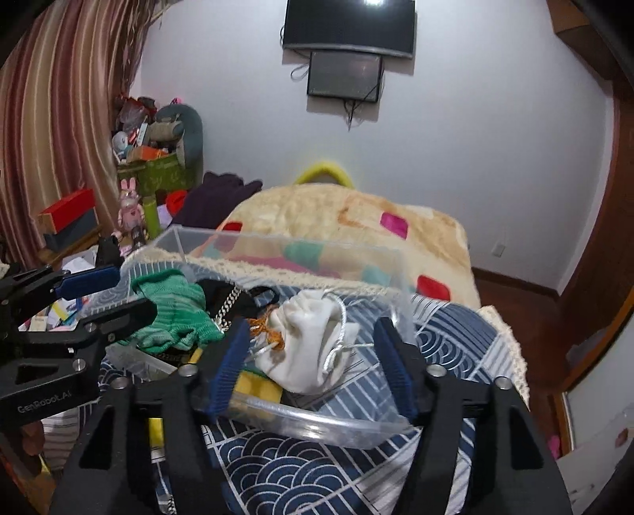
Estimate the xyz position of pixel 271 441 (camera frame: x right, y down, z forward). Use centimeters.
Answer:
(-2.8, 12.9, 14.3)

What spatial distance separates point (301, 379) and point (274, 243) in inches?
5.50

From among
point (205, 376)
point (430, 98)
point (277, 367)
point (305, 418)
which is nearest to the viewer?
point (205, 376)

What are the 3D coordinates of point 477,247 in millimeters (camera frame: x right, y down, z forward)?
(1147, -112, 1389)

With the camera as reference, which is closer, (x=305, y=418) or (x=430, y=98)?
(x=305, y=418)

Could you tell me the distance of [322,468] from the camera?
126 mm

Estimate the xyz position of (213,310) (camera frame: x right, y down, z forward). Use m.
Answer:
(-0.088, 0.043, 0.210)

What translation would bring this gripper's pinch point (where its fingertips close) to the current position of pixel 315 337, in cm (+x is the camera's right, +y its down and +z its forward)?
(0.3, 1.0, 2.0)

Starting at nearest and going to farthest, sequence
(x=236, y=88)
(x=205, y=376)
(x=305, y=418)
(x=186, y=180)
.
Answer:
(x=205, y=376) → (x=305, y=418) → (x=236, y=88) → (x=186, y=180)

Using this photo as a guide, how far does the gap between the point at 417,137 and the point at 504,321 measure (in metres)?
1.25

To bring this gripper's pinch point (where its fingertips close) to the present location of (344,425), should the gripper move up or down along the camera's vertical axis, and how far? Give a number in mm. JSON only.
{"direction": "down", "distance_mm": 41}

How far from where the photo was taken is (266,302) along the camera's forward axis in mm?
249

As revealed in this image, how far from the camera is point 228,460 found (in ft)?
0.42

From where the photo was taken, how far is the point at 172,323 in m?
0.16

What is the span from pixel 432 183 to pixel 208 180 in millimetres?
1210

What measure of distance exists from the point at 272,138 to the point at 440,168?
3.394 feet

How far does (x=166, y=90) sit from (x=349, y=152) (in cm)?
148.2

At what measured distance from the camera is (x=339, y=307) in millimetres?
173

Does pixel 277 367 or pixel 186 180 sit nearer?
pixel 277 367

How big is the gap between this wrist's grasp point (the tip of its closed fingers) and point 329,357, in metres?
0.03

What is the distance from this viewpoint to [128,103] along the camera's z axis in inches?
45.78

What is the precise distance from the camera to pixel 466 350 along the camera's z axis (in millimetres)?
182

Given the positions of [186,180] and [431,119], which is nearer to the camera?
[431,119]

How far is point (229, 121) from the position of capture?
1362mm

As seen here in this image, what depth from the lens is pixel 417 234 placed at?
0.65m

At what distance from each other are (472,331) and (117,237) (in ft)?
3.91

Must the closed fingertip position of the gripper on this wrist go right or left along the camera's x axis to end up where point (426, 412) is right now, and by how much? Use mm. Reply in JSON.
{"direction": "right", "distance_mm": 34}
